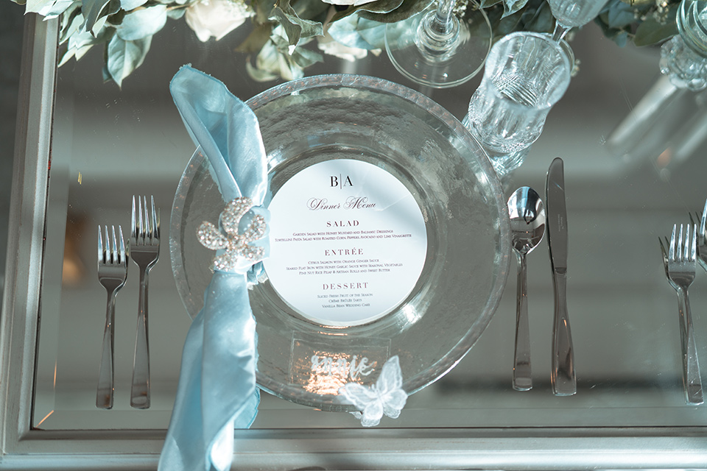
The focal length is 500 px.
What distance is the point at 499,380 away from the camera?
1.90 feet

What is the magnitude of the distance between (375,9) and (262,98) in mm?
169

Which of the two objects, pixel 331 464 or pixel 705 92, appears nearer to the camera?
pixel 331 464

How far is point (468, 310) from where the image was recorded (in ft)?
1.83

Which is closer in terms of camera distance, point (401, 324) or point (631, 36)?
point (401, 324)

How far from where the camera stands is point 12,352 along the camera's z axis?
1.86ft

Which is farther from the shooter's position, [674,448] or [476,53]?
[476,53]

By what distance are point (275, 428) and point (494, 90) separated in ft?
1.45

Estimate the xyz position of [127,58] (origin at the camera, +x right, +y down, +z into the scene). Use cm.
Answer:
(-30, -24, 67)

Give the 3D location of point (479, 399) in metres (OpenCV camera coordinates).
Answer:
(0.14, 0.19, 0.57)

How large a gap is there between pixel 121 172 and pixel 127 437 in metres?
0.31

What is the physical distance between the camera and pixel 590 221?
0.63 m

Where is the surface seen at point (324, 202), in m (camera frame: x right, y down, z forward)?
(-0.03, -0.04, 0.58)

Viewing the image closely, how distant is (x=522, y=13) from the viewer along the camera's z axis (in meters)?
0.65

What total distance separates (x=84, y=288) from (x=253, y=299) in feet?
0.69

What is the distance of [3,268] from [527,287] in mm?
821

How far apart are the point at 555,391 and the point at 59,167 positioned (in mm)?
650

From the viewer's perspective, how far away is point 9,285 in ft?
1.91

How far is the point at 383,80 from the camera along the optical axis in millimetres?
579

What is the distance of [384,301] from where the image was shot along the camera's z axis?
56 cm

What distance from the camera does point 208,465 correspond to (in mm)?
464
